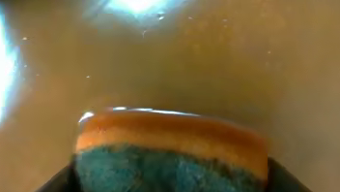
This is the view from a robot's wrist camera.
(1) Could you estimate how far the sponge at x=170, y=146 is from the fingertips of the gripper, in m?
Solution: 0.021 metres
